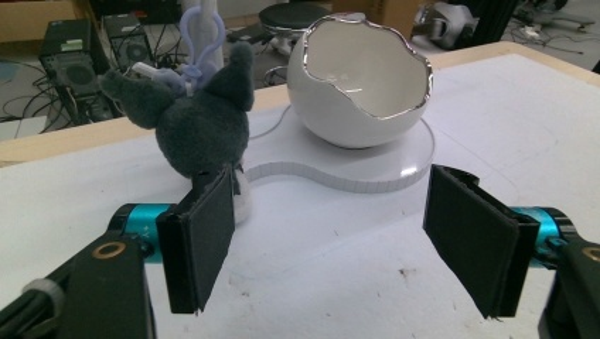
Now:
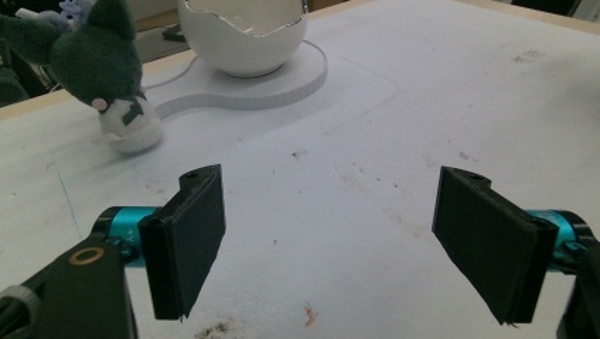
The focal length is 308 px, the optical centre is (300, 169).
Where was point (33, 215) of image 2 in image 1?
hidden
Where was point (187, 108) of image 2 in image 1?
[276, 173]
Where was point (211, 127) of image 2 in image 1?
[303, 208]
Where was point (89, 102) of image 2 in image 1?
[189, 176]
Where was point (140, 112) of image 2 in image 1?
[238, 192]
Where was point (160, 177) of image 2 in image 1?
[246, 271]
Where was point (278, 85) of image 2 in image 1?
[381, 166]
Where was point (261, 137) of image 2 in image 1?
[360, 236]
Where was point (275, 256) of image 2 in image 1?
out of view
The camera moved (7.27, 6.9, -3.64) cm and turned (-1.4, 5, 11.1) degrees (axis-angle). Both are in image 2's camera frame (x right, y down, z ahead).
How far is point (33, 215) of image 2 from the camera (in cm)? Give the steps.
In image 1: hidden, so can't triangulate
Depth ≈ 23.0 cm
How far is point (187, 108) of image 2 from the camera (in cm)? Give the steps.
In image 1: (276, 173)
Lens distortion: small
Corrected for the turn = (276, 173) rotated by (1.4, -5, -11.1) degrees = (249, 173)
Disparity in y = 173 - 108 = 65 px
Pixels from centre = 173 - 169 = 4 px
Depth = (focal length · move down - pixels from centre · move ahead) / disparity = (308 · 6.9 - 4 · (-3.64)) / 65 = (2125.2 - (-14.56)) / 65 = 2139.76 / 65 = 32.9 cm
